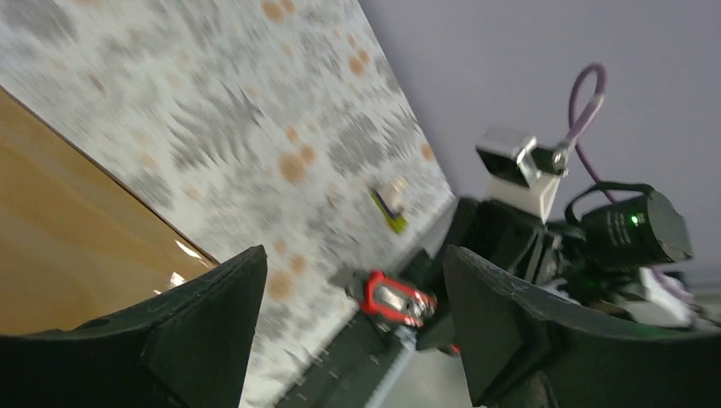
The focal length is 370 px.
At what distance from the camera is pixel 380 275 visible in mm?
239

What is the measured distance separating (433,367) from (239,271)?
0.64m

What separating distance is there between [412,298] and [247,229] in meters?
0.28

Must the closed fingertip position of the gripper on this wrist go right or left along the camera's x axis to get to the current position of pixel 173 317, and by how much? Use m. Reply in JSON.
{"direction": "left", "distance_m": 0.036}

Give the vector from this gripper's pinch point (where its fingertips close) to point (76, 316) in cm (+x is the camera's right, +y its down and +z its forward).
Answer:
(-16.7, 4.6, 6.4)

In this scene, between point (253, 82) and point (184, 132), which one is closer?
point (184, 132)

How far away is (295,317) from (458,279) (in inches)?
15.99

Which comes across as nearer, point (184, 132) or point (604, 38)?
point (184, 132)

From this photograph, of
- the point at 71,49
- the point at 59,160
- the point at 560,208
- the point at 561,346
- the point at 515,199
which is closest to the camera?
the point at 561,346

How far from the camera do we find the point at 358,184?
63.8 centimetres

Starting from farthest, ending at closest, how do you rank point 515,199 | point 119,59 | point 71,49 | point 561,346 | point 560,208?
point 560,208, point 119,59, point 71,49, point 515,199, point 561,346

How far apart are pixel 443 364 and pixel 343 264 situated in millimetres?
300

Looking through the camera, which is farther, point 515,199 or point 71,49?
point 71,49

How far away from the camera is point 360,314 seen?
0.57 m

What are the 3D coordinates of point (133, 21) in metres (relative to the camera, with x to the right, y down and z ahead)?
(-0.272, -0.222, 0.430)

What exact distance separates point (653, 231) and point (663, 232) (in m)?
0.01

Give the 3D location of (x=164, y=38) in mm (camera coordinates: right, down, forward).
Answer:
(-247, -211, 452)

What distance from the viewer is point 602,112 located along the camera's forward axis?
24.77 inches

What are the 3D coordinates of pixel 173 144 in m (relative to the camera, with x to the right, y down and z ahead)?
(-0.225, -0.076, 0.432)

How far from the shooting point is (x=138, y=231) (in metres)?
0.24

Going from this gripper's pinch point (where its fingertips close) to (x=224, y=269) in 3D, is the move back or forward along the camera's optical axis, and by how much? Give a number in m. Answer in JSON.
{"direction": "back", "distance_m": 0.040}

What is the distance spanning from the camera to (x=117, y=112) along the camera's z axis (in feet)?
1.30

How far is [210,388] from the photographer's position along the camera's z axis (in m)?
0.09

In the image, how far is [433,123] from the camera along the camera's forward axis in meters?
0.82

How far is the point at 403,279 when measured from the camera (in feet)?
2.14

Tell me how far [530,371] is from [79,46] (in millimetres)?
502

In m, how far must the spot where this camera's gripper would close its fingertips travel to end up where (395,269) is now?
0.52
